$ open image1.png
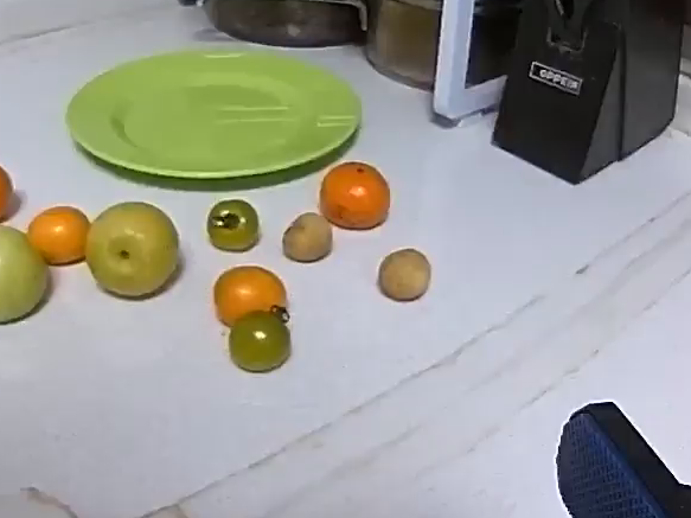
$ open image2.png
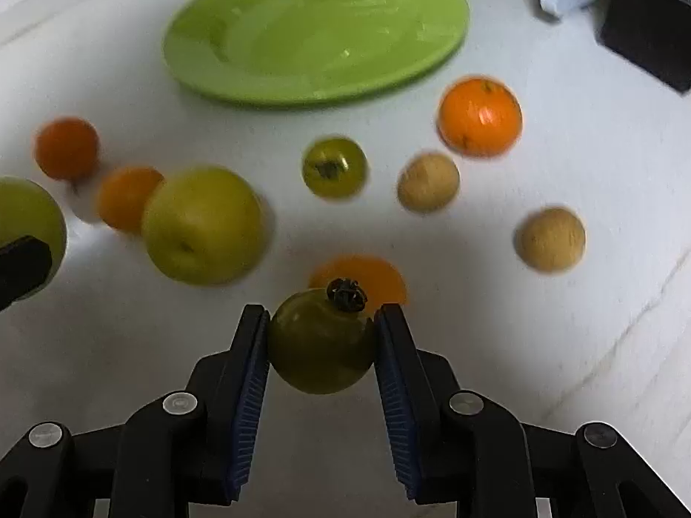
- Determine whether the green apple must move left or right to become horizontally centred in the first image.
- Right.
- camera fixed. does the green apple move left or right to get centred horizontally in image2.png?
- Right.
